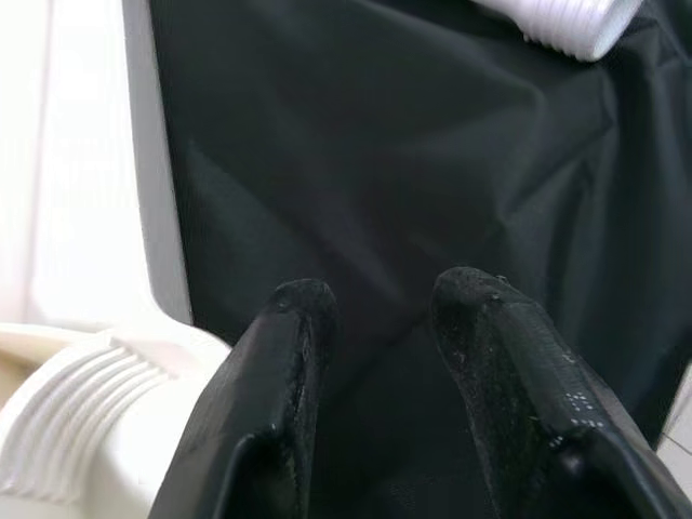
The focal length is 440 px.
Distance (the spot at (133, 353), the spot at (89, 309)) (mm):
17
depth to the spot at (434, 314) (mm):
97
the spot at (156, 418)–the spot at (305, 374) distance (mm):
59
Euclidean the spot at (252, 356)–the spot at (122, 296) (mm):
62
more distant of the spot at (156, 418) / the spot at (252, 356):
spot at (156, 418)
camera range to the spot at (122, 296) (mm):
110
greater camera distance (the spot at (133, 353), the spot at (305, 374)):
spot at (133, 353)
